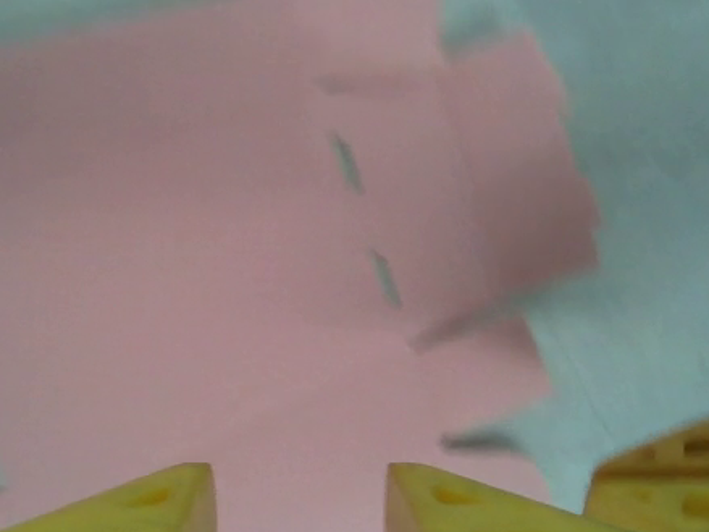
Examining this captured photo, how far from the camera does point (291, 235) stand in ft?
0.74

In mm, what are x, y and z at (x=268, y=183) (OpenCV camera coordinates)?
(-30, -29, 221)

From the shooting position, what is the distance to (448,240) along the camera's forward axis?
25.7 centimetres

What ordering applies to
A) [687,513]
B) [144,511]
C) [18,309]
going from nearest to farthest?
[144,511] → [687,513] → [18,309]

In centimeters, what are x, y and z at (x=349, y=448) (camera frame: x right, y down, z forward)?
(-0.2, 6.7, 23.3)

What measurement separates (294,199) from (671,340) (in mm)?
204

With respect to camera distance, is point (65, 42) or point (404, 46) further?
point (404, 46)

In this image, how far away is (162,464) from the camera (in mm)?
201

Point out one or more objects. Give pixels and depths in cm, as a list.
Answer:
- sheet (142, 240): 20.0 cm

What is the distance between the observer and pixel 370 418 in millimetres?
238

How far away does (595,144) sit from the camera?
297 mm

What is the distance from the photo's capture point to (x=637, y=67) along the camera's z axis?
1.024ft

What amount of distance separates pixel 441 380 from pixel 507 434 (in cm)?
4.1

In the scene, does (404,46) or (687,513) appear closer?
(687,513)

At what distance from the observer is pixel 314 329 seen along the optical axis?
0.748ft

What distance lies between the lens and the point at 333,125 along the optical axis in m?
0.23

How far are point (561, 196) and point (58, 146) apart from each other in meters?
0.21
